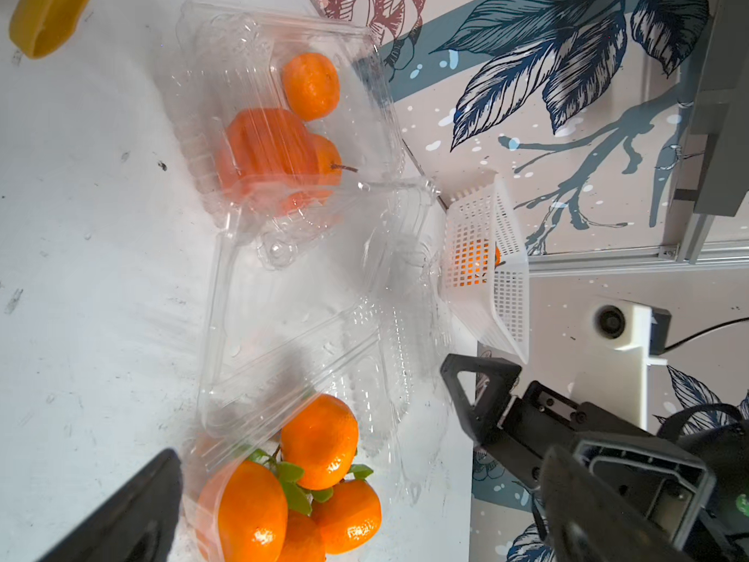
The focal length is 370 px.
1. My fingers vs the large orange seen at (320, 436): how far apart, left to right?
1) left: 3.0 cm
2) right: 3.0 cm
1
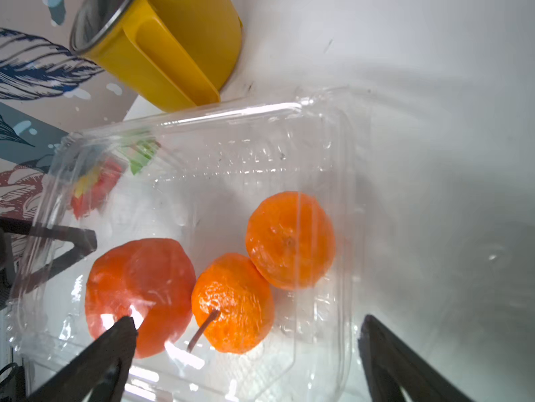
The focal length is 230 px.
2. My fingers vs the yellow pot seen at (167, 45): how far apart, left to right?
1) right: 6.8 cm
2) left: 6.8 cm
2
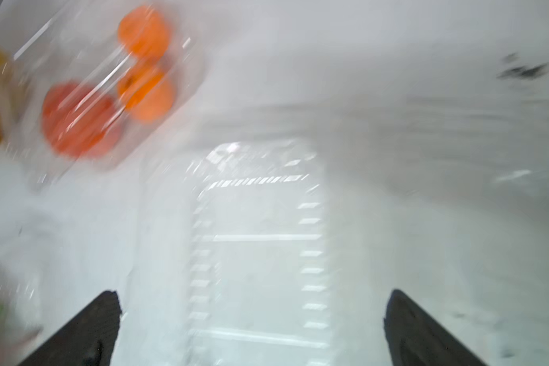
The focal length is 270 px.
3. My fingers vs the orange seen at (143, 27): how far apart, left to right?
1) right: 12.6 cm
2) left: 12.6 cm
2
